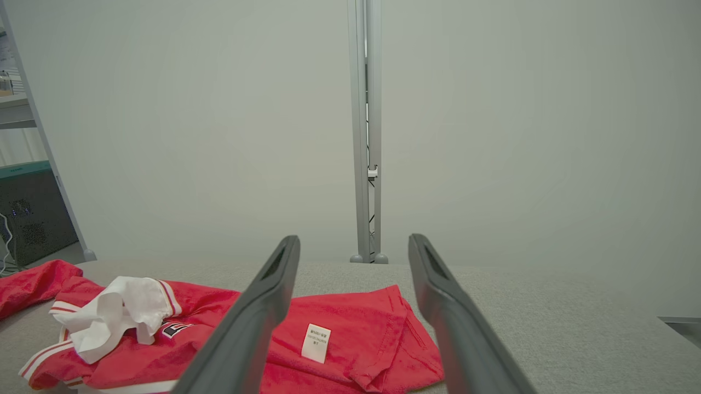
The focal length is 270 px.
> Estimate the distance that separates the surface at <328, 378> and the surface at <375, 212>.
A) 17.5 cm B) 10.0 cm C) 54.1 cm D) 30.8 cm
C
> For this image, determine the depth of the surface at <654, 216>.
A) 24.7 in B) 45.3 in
A
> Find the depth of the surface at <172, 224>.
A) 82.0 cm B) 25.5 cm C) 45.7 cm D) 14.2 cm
A
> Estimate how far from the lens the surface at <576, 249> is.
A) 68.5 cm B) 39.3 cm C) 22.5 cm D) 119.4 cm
A
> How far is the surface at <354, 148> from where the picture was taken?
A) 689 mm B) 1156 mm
A
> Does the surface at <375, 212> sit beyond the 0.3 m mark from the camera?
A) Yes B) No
A
